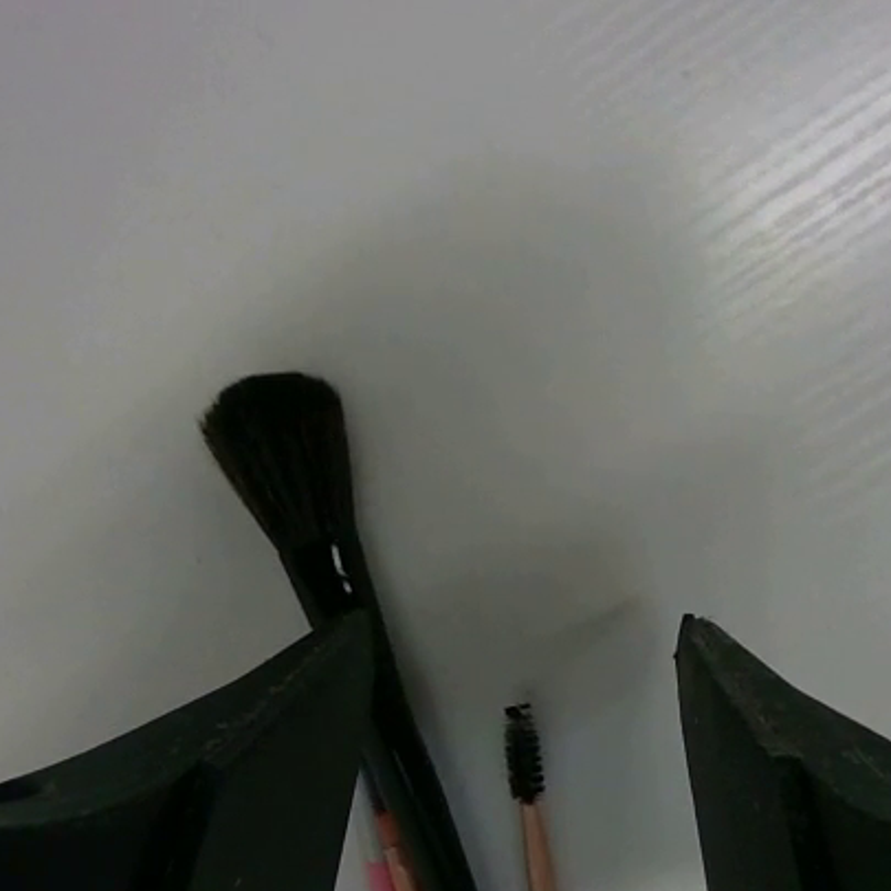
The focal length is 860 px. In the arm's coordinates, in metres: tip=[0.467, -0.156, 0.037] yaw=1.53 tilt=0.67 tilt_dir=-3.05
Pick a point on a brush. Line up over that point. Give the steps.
Brush: pixel (522, 738)
Where the gripper would land: (538, 595)
Error right in the image ≈ -0.004 m
Error up in the image ≈ -0.031 m
Image right, in the arm's axes = (cos(yaw), sin(yaw)) = (cos(1.53), sin(1.53)) = (0.041, 0.999)
Image up, in the arm's axes = (-sin(yaw), cos(yaw)) = (-0.999, 0.041)
Move = error right × image right + error up × image up = -0.004 × (0.041, 0.999) + (-0.031) × (-0.999, 0.041) = (0.031, -0.005) m
New position = tip + move = (0.467, -0.156) + (0.031, -0.005) = (0.498, -0.161) m
Distance to move = √(0.031² + (-0.005)²) = 0.031 m
Lined up before the move (within 0.02 m)? 0.031 ≥ 0.02, so no
